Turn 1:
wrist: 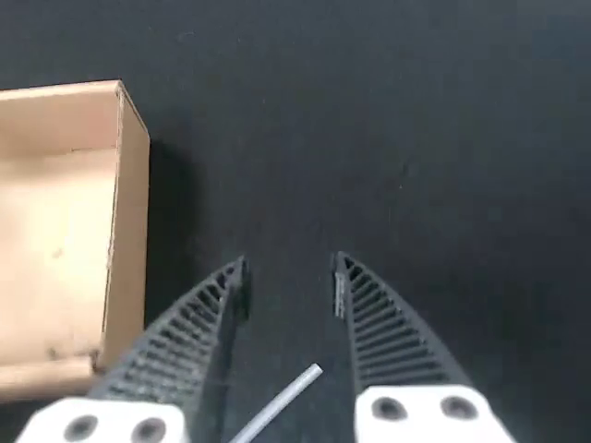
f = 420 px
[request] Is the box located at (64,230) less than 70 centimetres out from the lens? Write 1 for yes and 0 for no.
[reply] 1
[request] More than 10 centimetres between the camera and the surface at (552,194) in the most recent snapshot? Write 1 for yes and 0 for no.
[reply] 1
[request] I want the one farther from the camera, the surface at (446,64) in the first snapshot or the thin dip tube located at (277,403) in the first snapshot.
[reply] the surface at (446,64) in the first snapshot
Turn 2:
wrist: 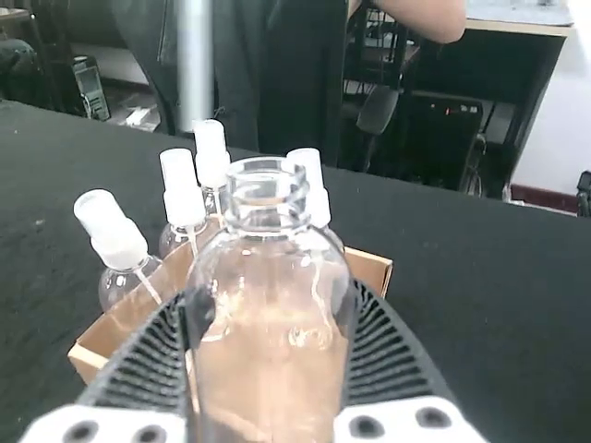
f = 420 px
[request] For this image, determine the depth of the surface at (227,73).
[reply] 62.0 centimetres
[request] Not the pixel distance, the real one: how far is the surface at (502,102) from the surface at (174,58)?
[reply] 120.8 centimetres
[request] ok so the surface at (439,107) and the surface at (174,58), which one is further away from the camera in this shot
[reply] the surface at (439,107)
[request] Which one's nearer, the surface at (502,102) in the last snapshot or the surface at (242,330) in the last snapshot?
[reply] the surface at (242,330) in the last snapshot
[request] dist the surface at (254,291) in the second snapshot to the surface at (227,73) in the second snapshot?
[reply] 57.1 centimetres
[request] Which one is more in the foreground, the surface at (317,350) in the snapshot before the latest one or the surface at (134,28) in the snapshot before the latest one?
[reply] the surface at (317,350) in the snapshot before the latest one
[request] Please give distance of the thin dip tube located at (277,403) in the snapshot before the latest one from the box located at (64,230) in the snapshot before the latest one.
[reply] 18.1 centimetres
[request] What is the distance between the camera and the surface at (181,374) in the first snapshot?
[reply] 8.9 centimetres
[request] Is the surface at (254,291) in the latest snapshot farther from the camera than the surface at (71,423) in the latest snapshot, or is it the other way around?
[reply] the surface at (254,291) in the latest snapshot
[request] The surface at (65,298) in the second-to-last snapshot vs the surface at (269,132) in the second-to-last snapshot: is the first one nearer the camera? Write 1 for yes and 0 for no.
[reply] 1
